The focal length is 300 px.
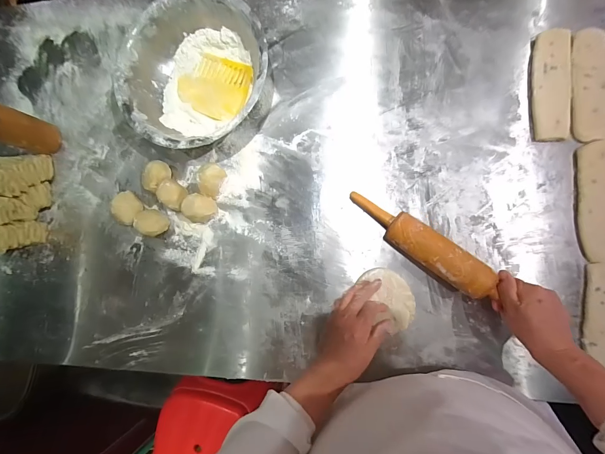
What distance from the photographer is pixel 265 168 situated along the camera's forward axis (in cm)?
56.6

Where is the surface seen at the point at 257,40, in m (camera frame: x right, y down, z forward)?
(-0.077, -0.320, 0.508)

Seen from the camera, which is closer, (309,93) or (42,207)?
(309,93)

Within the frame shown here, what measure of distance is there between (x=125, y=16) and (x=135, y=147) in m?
0.295

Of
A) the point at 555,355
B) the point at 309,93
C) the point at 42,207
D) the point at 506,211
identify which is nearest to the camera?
the point at 555,355

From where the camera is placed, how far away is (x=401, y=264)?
1.715 ft

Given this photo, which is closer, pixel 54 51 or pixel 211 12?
pixel 211 12

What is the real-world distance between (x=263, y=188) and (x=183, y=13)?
0.352 m

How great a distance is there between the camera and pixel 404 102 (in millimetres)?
540

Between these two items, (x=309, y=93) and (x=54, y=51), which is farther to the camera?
(x=54, y=51)

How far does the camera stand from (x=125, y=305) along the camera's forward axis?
1.923ft

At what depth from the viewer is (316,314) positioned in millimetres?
533

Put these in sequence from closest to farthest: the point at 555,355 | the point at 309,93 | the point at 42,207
the point at 555,355 → the point at 309,93 → the point at 42,207

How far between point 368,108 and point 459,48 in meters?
0.187

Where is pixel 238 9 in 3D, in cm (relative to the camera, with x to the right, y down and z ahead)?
(-11.0, -37.5, 51.0)

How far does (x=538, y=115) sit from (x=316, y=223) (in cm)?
41.5

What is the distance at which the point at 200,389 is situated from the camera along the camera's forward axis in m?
0.900

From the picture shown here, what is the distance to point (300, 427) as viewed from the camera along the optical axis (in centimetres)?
35.6

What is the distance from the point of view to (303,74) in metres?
0.567

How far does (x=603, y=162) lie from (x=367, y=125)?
0.384 meters

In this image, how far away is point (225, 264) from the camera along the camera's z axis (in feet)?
1.839

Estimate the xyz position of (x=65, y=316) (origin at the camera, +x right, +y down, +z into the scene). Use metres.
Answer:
(-0.517, 0.196, 0.645)

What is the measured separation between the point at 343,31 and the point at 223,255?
1.584 ft
